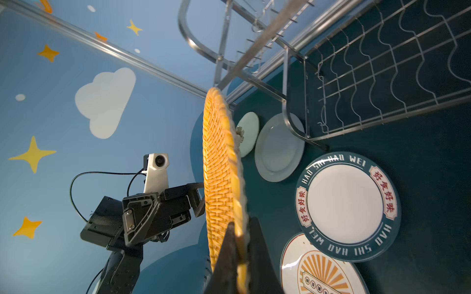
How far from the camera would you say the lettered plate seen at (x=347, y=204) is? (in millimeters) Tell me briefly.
The lettered plate seen at (x=347, y=204) lies at roughly 340 millimeters from the camera.

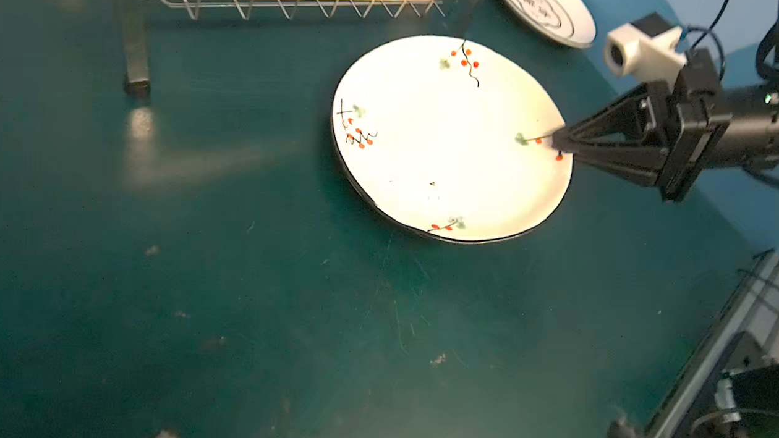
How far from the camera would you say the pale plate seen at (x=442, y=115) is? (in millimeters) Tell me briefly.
The pale plate seen at (x=442, y=115) lies at roughly 348 millimeters from the camera.

